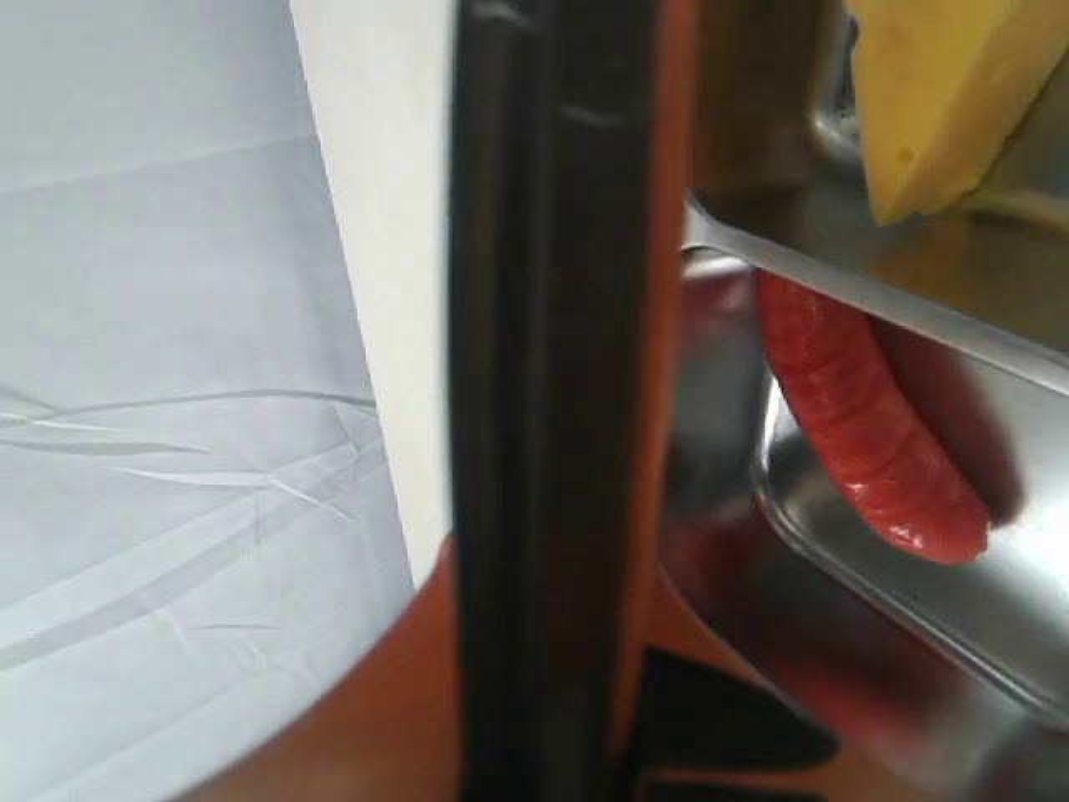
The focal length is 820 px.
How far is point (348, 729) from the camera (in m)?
0.068
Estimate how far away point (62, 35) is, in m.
0.498
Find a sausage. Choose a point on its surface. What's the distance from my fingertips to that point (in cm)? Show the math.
Where the fingertips would meet: pixel (543, 582), depth: about 12.0 cm
Sausage: pixel (881, 458), depth: about 20.7 cm
Forward = object depth - fingertip depth = 20.7 - 12.0 = 8.7 cm
Right of the fingertips: about 8.6 cm
Down from the fingertips: about -0.8 cm
Distance = sqrt(forward^2 + right^2 + down^2) = sqrt(8.7^2 + 8.6^2 + (-0.8)^2) = 12.3 cm
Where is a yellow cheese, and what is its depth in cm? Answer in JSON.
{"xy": [947, 71], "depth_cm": 16.0}
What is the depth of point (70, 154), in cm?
51.5
